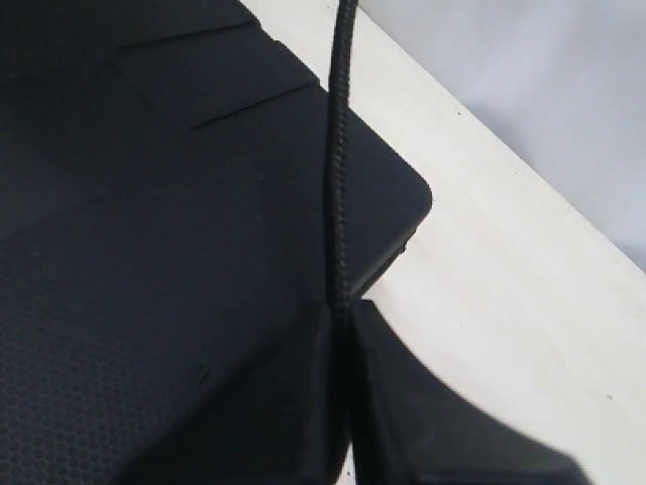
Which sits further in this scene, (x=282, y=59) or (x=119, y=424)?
(x=282, y=59)

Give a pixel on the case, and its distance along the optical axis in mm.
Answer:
[151, 253], 123 mm

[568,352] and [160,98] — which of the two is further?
[568,352]

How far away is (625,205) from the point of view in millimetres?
388

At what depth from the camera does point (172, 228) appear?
12.9cm

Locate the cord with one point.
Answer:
[338,152]

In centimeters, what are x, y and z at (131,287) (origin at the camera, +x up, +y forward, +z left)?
(-1.5, 11.5, 4.4)

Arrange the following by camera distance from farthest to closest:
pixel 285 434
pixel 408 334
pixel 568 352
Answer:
pixel 568 352, pixel 408 334, pixel 285 434

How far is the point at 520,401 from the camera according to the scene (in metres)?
0.248

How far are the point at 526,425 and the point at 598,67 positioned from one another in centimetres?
25.9

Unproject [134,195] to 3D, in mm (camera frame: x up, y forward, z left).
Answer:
(7, 130, 49)

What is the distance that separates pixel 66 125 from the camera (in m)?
0.133

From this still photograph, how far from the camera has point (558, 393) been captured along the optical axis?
0.265 meters

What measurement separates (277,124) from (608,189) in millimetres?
321

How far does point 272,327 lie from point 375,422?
0.063m

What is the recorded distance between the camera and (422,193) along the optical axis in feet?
0.618

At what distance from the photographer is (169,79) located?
0.530 feet

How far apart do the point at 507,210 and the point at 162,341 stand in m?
0.296

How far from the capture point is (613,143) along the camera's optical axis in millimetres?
374
